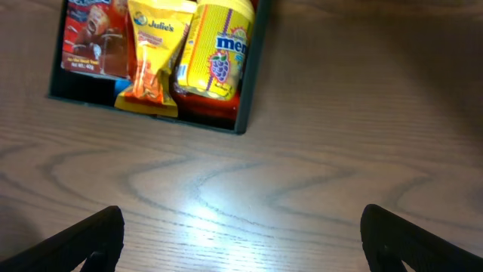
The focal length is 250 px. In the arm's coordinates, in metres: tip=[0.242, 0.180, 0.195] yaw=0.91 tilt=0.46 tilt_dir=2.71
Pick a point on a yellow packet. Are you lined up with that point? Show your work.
Yellow packet: at (161, 17)
Going straight down, the gripper lands at: (258, 166)
Offset right in the picture ≈ -0.093 m
Offset up in the picture ≈ 0.152 m
Picture right, in the arm's axes = (cos(yaw), sin(yaw)) = (cos(0.91), sin(0.91)) = (0.614, 0.790)
Picture up, in the arm's axes = (-sin(yaw), cos(yaw)) = (-0.790, 0.614)
Move = offset right * picture right + offset up * picture up = -0.093 * (0.614, 0.790) + 0.152 * (-0.790, 0.614) = (-0.177, 0.020) m
Goal = tip + move = (0.242, 0.180) + (-0.177, 0.020) = (0.065, 0.200) m
Distance to move = sqrt((-0.177)^2 + 0.020^2) = 0.178 m
Lined up (within 0.02 m)? 0.178 >= 0.02, so no
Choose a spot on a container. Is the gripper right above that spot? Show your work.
Container: at (76, 88)
Going straight down, the gripper lands at: (258, 166)
Offset right in the picture ≈ -0.197 m
Offset up in the picture ≈ 0.089 m
Picture right, in the arm's axes = (cos(yaw), sin(yaw)) = (cos(0.91), sin(0.91)) = (0.614, 0.790)
Picture up, in the arm's axes = (-sin(yaw), cos(yaw)) = (-0.790, 0.614)
Move = offset right * picture right + offset up * picture up = -0.197 * (0.614, 0.790) + 0.089 * (-0.790, 0.614) = (-0.191, -0.101) m
Goal = tip + move = (0.242, 0.180) + (-0.191, -0.101) = (0.051, 0.079) m
Distance to move = sqrt((-0.191)^2 + (-0.101)^2) = 0.216 m
Lined up (within 0.02 m)? 0.216 >= 0.02, so no
